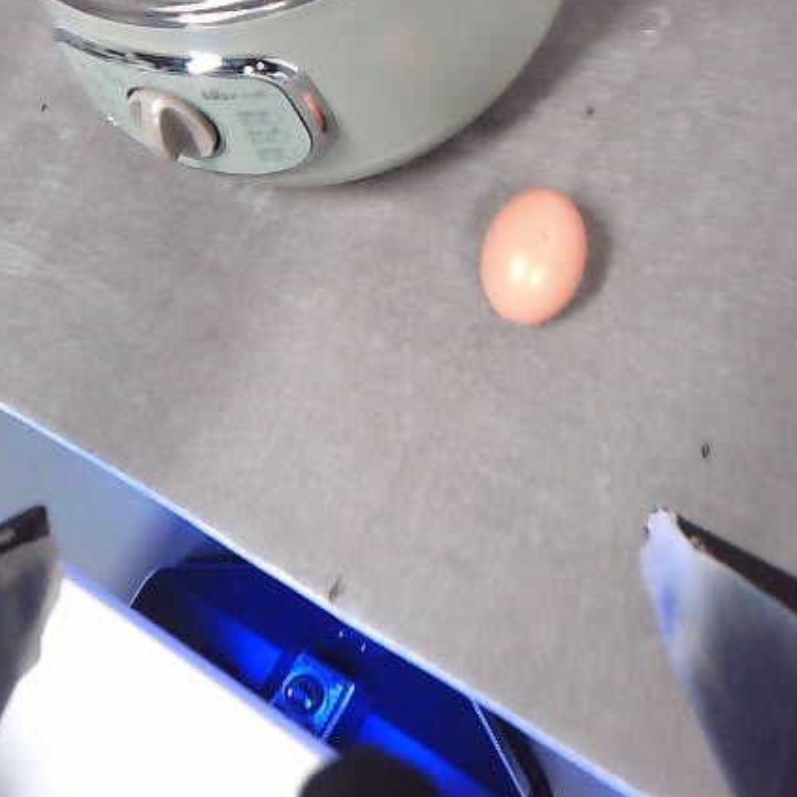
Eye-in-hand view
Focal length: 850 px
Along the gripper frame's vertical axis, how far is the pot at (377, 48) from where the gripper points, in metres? The gripper's vertical error to the pot at (377, 48), expressed in its own frame, is 0.068 metres up.
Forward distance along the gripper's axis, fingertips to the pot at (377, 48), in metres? To be level with the pot at (377, 48), the gripper must still advance 0.223 metres.
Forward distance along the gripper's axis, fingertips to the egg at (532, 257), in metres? To be level with the egg at (532, 257), the gripper must still advance 0.224 metres.
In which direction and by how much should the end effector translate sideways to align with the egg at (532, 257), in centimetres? With respect to the gripper tips, the lateral displacement of the egg at (532, 257) is 7.3 centimetres to the right.
